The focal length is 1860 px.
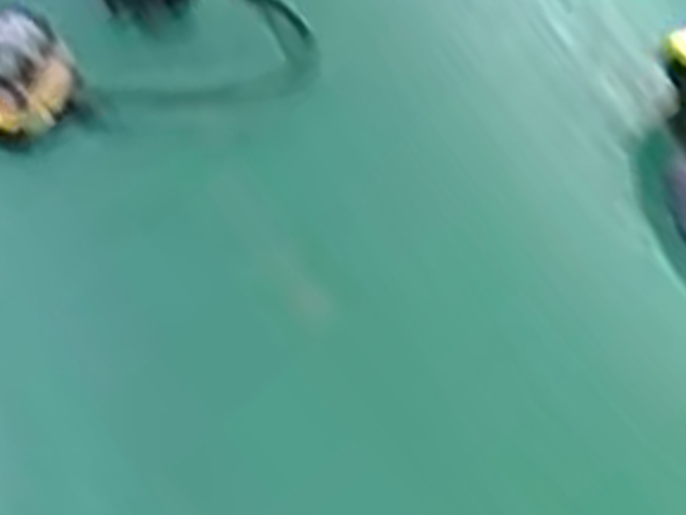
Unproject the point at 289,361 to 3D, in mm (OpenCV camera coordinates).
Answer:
(-15, 29, 526)

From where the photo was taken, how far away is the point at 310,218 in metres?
0.560

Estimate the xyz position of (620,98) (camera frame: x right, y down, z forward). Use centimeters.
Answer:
(9.0, -5.2, 61.4)

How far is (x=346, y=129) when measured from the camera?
586 mm

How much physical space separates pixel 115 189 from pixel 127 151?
0.017 meters

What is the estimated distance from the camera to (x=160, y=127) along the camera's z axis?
57.4cm

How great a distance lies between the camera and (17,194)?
21.38 inches

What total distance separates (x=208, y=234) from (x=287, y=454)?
0.249ft

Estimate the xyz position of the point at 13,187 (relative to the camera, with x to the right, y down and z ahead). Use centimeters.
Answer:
(-9.8, -2.1, 54.5)

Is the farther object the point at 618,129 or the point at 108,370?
the point at 618,129

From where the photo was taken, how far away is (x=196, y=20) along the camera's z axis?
23.82 inches

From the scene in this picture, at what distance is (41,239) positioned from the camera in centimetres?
53.3

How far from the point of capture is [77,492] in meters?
0.487

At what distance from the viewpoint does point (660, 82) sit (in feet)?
2.041

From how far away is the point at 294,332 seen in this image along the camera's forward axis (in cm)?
53.2

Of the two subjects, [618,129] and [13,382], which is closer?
[13,382]

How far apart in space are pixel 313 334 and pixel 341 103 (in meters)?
0.095

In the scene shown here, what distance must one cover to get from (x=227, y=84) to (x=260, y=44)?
22mm

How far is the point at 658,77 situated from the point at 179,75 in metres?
0.160
